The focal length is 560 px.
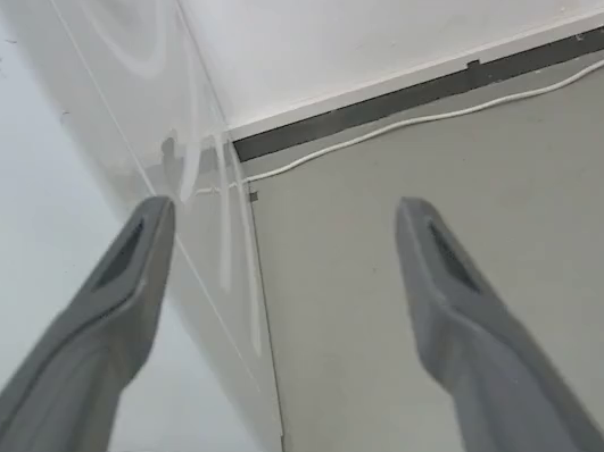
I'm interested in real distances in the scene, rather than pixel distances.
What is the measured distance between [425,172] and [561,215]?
0.609 ft

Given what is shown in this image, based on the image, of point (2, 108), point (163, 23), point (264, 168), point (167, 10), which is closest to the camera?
point (2, 108)

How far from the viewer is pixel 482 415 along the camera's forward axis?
0.250 ft

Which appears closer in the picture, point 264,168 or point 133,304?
point 133,304

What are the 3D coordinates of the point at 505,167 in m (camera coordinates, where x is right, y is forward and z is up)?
(0.273, 0.760, 0.081)

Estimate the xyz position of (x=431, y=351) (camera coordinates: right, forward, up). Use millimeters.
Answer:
(20, 92, -20)

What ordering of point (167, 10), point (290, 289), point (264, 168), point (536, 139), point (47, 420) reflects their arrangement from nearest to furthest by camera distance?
point (47, 420) < point (167, 10) < point (290, 289) < point (536, 139) < point (264, 168)

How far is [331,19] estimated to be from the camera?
30.99 inches

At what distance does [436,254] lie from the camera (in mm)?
97

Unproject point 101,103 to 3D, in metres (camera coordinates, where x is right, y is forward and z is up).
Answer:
(-0.109, 0.293, 0.067)

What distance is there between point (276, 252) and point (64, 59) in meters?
0.52

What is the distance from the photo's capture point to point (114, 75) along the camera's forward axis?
1.076 feet

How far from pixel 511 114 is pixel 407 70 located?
16.6 centimetres

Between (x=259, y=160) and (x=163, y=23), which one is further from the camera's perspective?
(x=259, y=160)

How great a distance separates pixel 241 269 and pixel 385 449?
0.726 feet

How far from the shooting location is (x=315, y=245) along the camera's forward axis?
0.75 metres

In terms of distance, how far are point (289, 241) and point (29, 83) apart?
0.55 metres

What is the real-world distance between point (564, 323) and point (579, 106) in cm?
37.4

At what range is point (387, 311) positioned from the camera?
25.46 inches

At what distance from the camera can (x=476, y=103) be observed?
862mm

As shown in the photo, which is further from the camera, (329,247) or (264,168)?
(264,168)

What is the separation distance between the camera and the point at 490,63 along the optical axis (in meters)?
0.85

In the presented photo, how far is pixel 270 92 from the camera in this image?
853 millimetres
